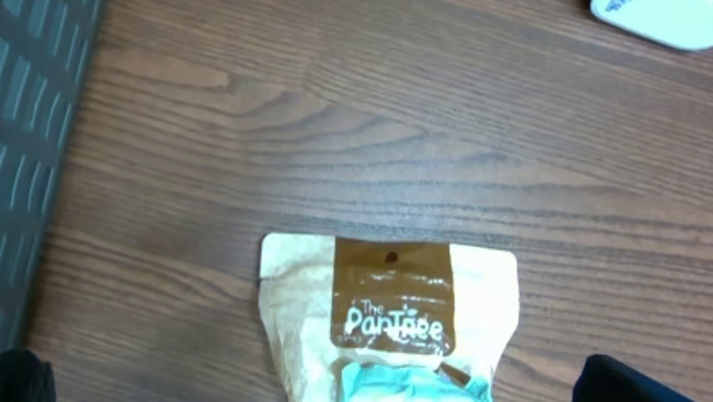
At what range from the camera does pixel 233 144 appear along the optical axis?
0.332 metres

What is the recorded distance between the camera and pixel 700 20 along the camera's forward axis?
1.147 feet

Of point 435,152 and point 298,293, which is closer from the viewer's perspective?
point 298,293

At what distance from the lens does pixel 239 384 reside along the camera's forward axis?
1.045ft

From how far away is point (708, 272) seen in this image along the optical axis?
37.3 centimetres

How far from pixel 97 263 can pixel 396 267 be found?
182mm

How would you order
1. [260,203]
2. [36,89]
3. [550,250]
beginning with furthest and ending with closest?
[550,250] → [260,203] → [36,89]

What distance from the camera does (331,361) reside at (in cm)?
29.1

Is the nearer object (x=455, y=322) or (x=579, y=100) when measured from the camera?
(x=455, y=322)

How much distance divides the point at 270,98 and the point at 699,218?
0.295 metres

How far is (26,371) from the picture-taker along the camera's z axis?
0.276ft

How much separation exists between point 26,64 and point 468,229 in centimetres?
26.4

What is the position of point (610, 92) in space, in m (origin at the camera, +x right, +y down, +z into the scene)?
(0.170, -0.074, 0.375)

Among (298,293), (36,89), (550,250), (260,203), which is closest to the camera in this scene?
(36,89)

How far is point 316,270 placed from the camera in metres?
0.308

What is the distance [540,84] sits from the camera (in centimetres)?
36.8

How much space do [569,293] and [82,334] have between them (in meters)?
0.307

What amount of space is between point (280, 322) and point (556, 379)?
0.596 feet

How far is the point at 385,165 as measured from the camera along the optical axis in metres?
0.346

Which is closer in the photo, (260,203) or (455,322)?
(455,322)

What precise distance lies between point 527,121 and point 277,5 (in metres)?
0.183

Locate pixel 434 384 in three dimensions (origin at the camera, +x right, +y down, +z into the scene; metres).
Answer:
(0.040, 0.097, 0.287)

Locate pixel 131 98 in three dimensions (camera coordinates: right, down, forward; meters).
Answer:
(-0.143, -0.065, 0.325)
